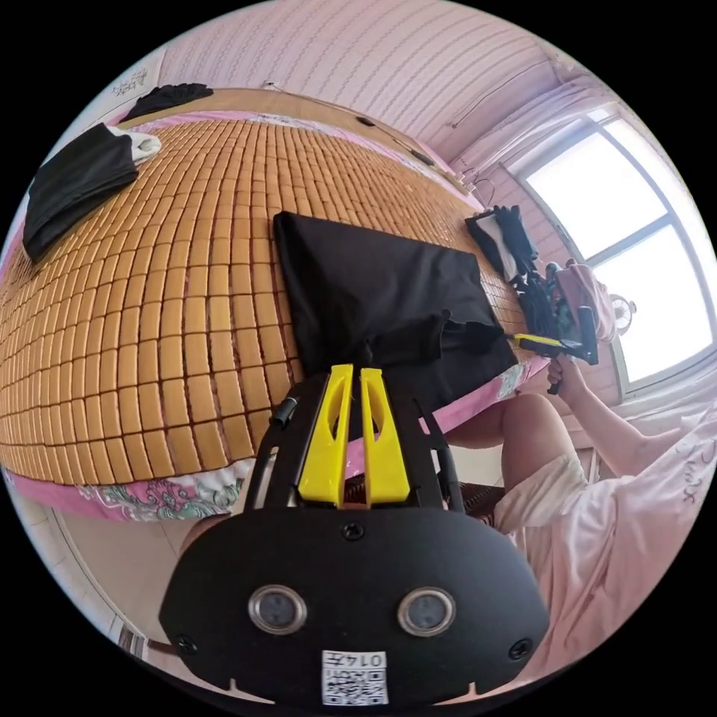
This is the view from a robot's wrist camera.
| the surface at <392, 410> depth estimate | 9.1 centimetres |
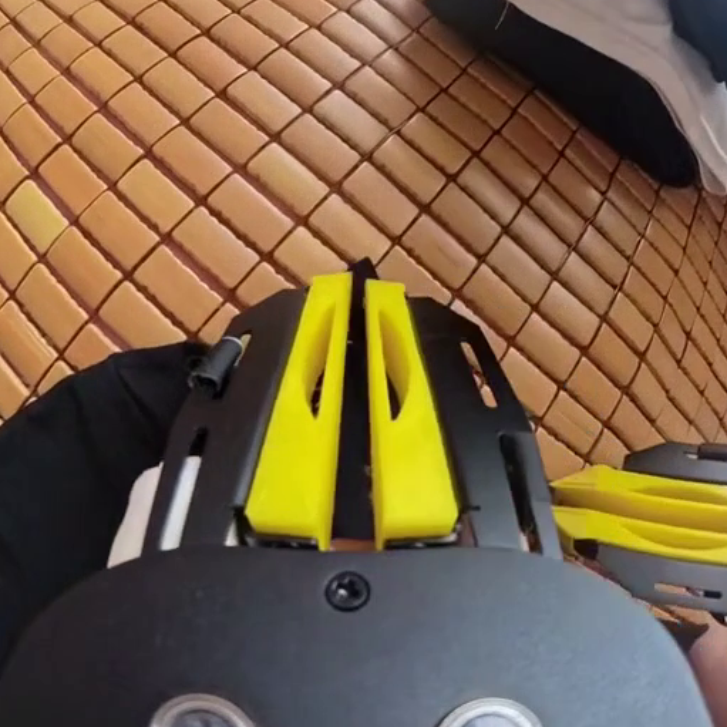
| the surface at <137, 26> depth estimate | 14.2 centimetres |
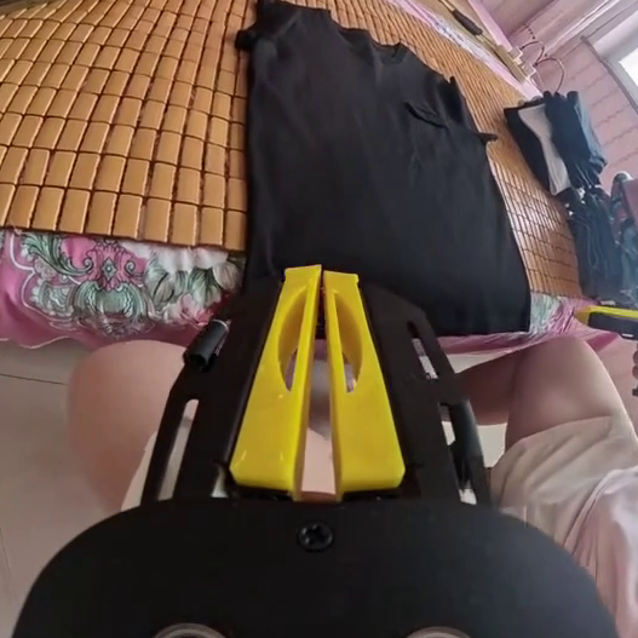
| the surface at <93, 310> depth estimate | 23.8 centimetres |
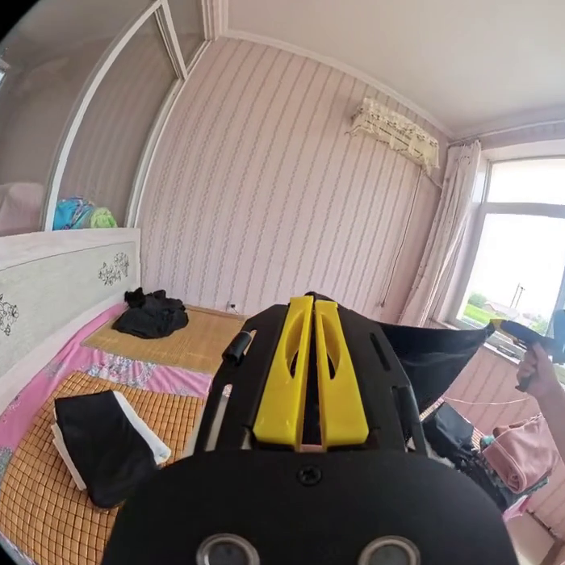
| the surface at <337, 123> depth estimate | 163.6 centimetres |
